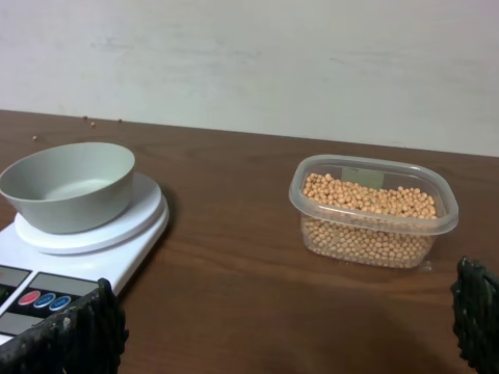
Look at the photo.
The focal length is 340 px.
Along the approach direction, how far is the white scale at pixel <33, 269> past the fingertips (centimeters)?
16.7
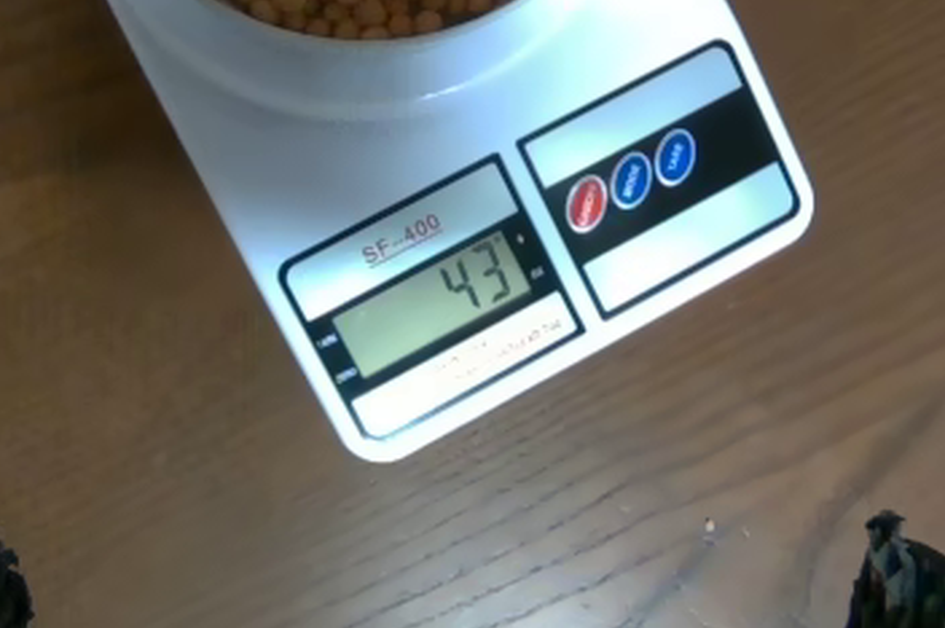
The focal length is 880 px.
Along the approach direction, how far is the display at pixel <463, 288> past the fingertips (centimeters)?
14.2
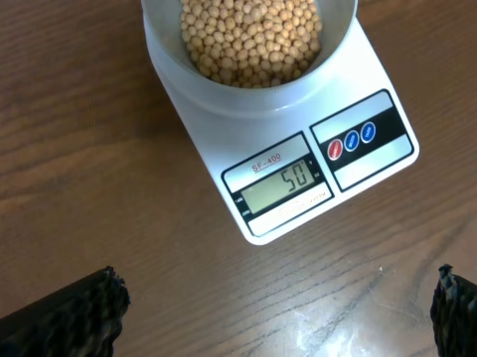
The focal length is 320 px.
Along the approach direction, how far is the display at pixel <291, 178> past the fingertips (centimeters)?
14.3
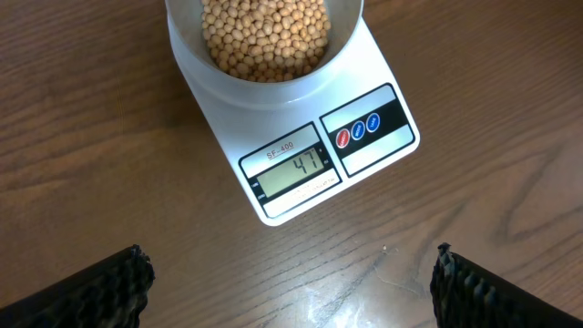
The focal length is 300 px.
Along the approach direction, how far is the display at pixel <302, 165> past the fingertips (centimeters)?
14.3
